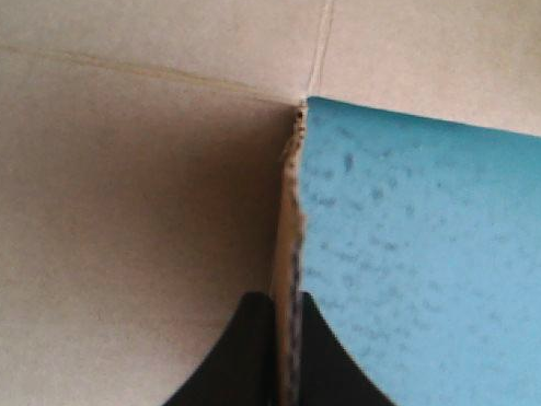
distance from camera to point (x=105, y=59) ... 0.144 m.
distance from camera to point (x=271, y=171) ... 0.166 m.
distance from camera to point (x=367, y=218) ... 0.177 m.
